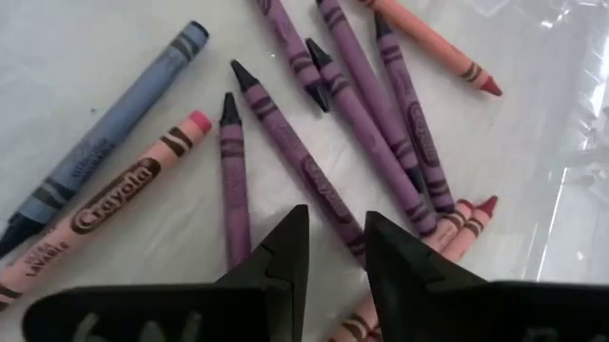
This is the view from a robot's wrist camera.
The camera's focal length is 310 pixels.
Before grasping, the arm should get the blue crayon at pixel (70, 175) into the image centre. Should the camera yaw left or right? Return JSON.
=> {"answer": "left"}
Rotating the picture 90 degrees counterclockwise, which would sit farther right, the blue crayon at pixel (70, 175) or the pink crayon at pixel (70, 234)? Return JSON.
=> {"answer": "the pink crayon"}
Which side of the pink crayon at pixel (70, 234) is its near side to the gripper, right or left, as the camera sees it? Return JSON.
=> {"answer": "right"}
